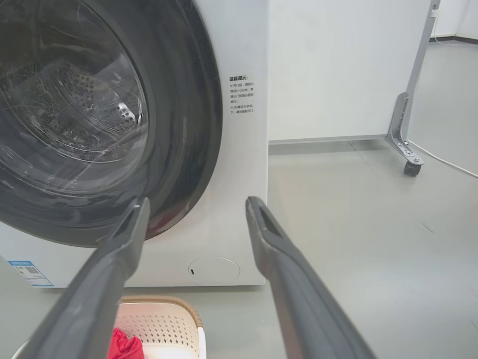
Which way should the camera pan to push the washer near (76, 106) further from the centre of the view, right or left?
right
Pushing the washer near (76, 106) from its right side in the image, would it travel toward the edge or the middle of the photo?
the edge
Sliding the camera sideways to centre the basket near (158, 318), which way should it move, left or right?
left
